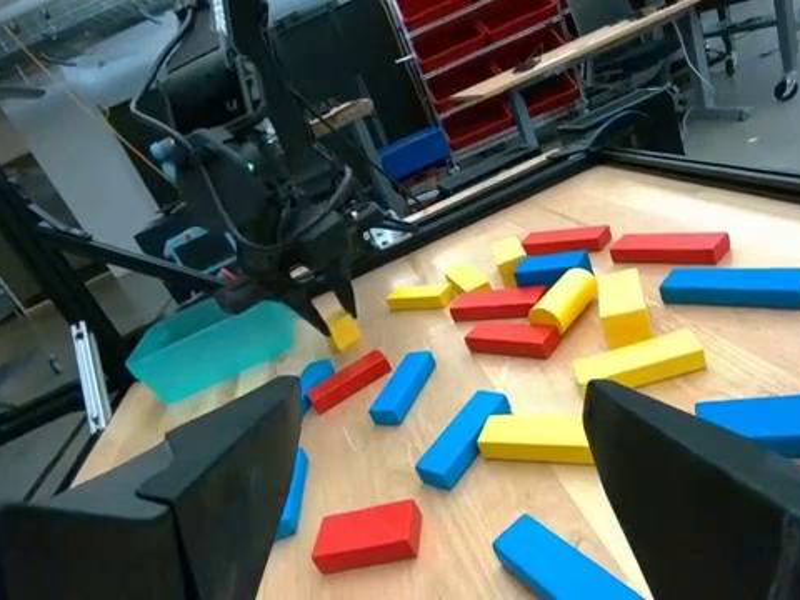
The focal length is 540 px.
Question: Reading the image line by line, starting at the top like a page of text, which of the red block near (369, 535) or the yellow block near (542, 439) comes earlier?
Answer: the yellow block

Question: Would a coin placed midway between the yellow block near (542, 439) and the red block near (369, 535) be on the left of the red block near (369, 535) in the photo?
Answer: no

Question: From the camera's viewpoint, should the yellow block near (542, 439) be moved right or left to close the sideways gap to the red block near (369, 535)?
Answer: left

